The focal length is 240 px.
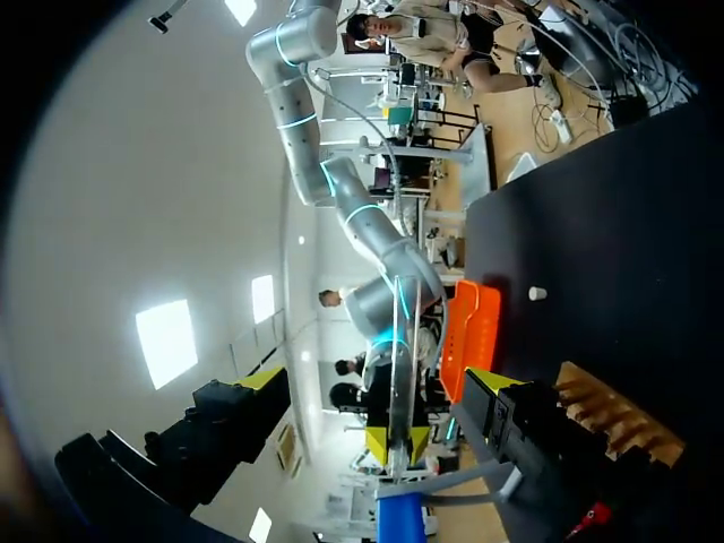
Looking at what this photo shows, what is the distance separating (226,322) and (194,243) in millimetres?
951

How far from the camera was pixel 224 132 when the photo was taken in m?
1.789

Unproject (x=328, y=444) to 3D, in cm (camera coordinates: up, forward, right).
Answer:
(-379.2, 468.6, -106.8)

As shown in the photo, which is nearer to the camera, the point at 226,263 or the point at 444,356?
the point at 444,356

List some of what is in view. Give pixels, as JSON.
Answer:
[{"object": "tube", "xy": [395, 351]}]

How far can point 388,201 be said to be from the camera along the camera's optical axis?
17.244 feet

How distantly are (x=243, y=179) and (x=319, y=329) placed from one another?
3423mm

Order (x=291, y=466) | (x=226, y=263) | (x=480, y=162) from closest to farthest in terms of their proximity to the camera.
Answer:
(x=480, y=162)
(x=226, y=263)
(x=291, y=466)

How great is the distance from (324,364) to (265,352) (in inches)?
83.12

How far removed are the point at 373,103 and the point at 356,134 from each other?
35.78 inches

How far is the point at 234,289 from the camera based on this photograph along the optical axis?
2.398 metres

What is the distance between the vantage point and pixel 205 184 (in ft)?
5.617

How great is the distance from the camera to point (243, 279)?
102.69 inches

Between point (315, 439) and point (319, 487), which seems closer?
point (319, 487)

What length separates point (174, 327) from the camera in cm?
136.2

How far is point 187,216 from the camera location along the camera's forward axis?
153.8 cm

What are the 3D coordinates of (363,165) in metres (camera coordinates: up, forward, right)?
(2.787, 5.213, -0.243)

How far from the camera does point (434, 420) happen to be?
1.431 metres
